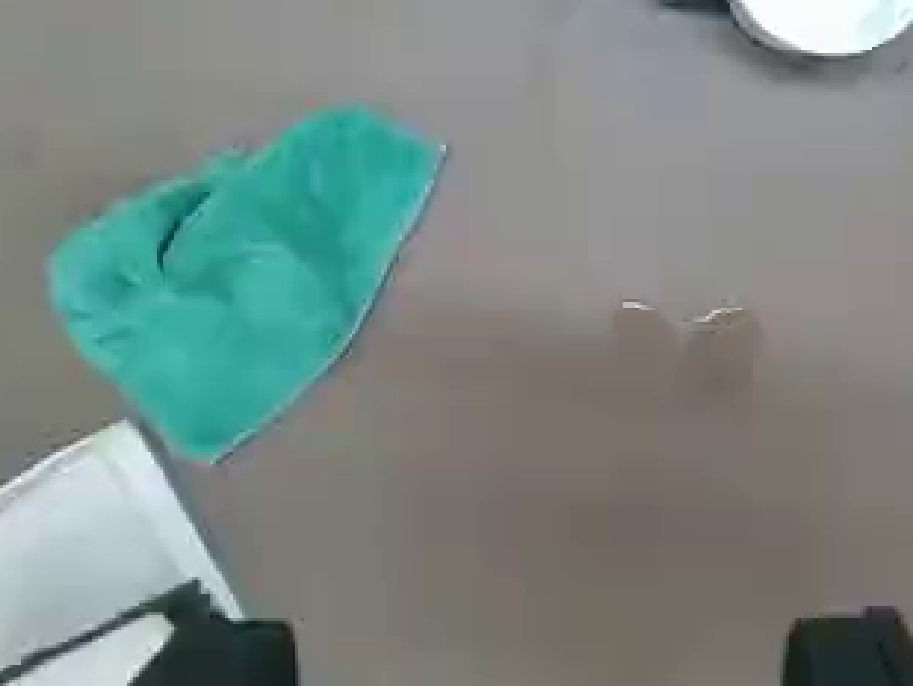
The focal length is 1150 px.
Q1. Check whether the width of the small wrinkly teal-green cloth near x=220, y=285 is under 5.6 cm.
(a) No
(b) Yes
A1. a

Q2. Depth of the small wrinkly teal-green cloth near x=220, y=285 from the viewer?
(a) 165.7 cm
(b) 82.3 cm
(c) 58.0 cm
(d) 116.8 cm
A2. c

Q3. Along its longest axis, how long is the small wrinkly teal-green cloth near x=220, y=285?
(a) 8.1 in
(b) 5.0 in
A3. a

